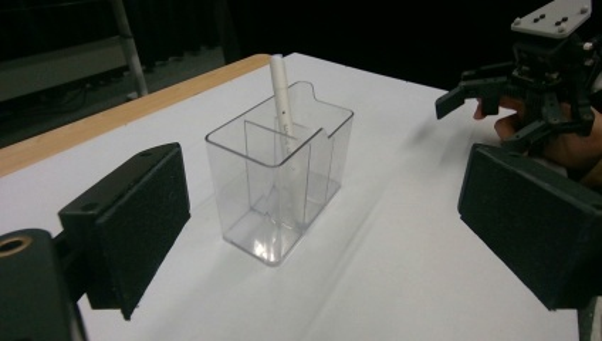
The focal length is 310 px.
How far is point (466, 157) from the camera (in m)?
0.385
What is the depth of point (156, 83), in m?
2.123
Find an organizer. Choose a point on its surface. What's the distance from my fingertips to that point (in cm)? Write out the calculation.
Where the fingertips would meet: pixel (328, 176), depth ≈ 11.2 cm
Organizer: pixel (277, 186), depth ≈ 19.7 cm
Ahead = object depth − fingertip depth = 19.7 − 11.2 = 8.5 cm
Right of the fingertips ≈ -2.5 cm
Down from the fingertips ≈ 0.8 cm
Straight-line distance = √(ahead² + right² + down²) = √(8.5² + (-2.5)² + 0.8²) = 8.9 cm
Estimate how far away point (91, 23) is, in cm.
176.5
